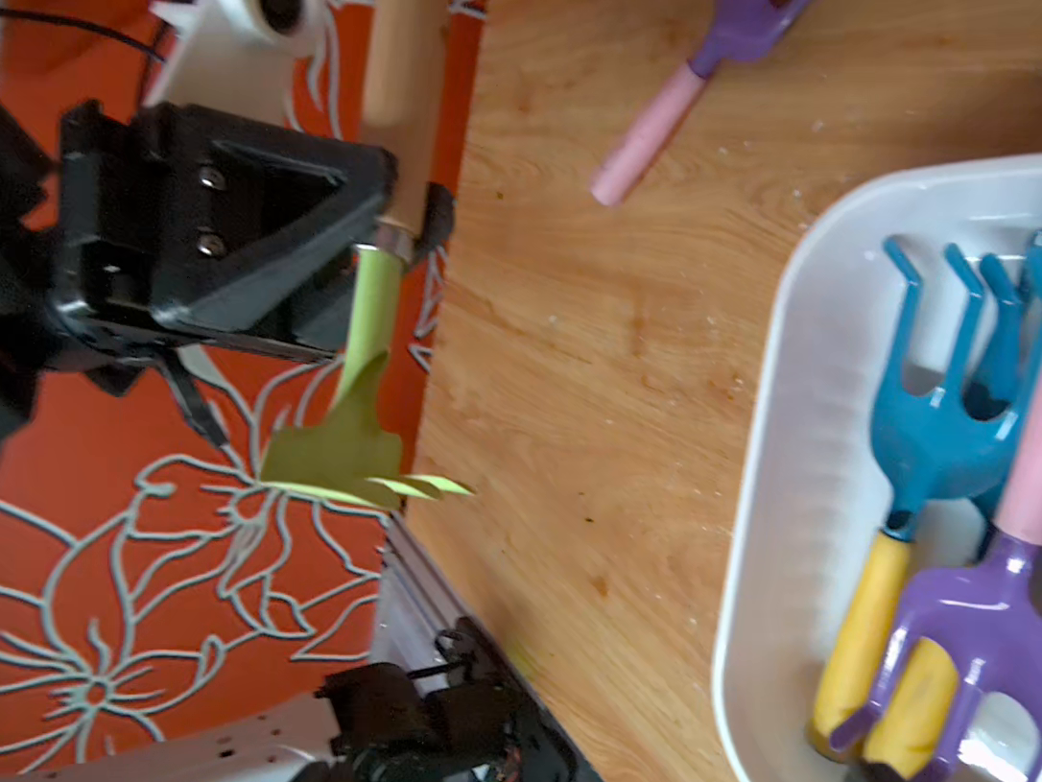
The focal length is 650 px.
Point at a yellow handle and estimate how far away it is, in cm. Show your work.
Pixel: (863, 634)
Edges: (819, 750), (900, 541)
Span in pixels = sqrt((900 - 819)^2 + (750 - 541)^2) = 224 px
Real span: about 9.7 cm
Distance = focal length * real span / span in pixels = 650 * 9.7 / 224 = 28.1 cm
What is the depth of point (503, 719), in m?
0.53
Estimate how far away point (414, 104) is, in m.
0.21
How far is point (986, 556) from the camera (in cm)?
24.6
